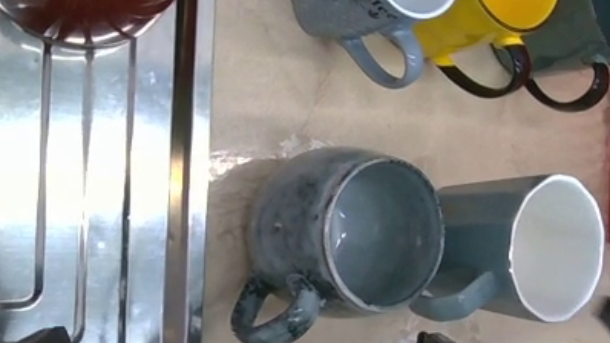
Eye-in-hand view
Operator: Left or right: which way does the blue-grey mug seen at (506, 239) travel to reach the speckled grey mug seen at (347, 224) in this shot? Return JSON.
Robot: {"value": "left"}
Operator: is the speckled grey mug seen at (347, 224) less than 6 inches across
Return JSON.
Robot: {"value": true}
